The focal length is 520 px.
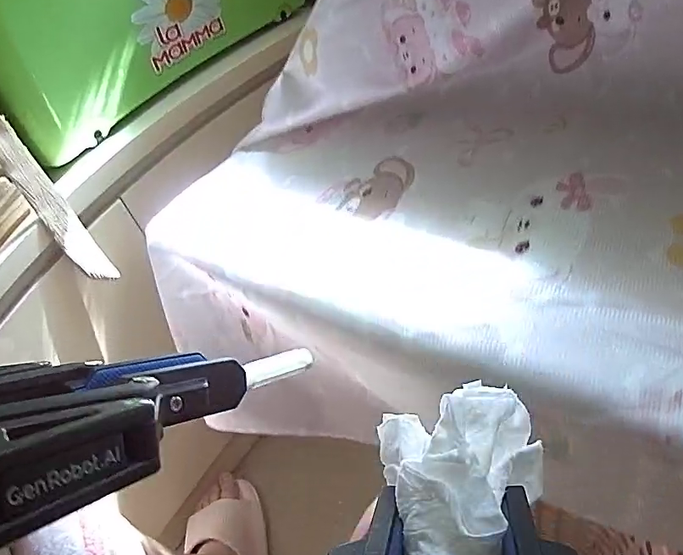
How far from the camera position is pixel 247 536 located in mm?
570

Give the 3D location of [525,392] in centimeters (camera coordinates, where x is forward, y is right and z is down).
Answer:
(16.4, 6.2, 3.8)

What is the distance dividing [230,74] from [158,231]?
27.3 centimetres

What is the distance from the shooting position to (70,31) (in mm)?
430

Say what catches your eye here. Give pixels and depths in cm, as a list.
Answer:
- crumpled white tissue (463,474): 10.6 cm

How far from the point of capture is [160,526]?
0.601m

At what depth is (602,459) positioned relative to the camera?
148 millimetres

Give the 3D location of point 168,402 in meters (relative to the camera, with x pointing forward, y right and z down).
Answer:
(0.156, -0.056, 0.037)

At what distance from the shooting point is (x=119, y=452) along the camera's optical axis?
10.5 centimetres

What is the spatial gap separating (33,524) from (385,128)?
301 millimetres

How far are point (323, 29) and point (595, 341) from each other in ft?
0.886

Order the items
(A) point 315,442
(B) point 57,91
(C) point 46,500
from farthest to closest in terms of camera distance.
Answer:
1. (A) point 315,442
2. (B) point 57,91
3. (C) point 46,500

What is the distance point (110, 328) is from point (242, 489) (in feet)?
0.939

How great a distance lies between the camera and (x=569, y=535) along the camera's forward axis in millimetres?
412

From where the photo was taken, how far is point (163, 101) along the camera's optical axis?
20.92 inches

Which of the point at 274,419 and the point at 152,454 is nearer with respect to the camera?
the point at 152,454

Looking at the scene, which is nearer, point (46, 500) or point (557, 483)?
point (46, 500)

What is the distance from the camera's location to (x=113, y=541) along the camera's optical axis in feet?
1.165
